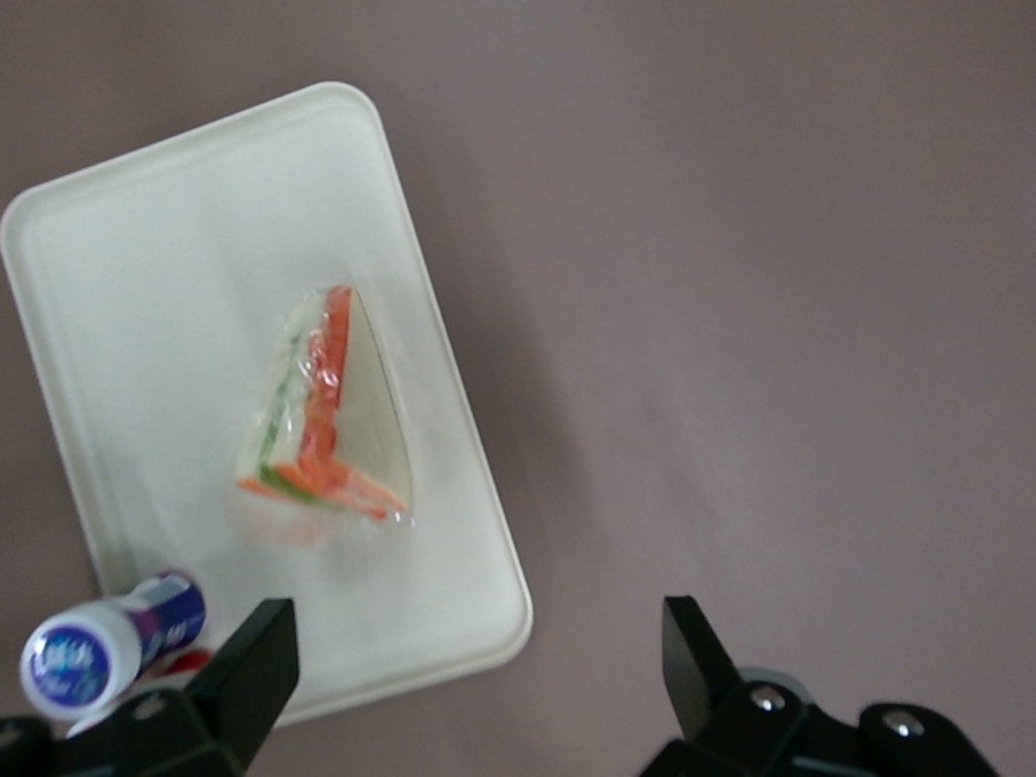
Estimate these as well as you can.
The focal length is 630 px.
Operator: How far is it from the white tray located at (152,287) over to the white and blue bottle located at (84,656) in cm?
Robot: 22.5 centimeters
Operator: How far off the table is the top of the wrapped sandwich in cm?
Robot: 9.4 centimeters
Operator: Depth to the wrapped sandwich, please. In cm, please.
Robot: 33.0 centimeters
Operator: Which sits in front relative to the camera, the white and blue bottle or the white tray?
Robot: the white and blue bottle
